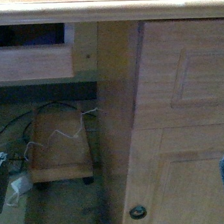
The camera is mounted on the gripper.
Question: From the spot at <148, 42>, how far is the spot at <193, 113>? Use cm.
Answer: 16.8 cm.

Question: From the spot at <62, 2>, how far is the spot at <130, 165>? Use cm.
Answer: 33.4 cm.

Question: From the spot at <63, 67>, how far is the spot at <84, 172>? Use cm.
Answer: 74.7 cm.

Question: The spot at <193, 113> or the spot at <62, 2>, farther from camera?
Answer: The spot at <193, 113>.

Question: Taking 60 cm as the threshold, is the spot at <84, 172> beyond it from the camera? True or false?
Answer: True.

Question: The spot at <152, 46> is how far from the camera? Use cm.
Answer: 39.0 cm.

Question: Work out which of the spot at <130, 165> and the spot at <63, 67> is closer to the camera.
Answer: The spot at <63, 67>.

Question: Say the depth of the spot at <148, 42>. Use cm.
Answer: 38.5 cm.

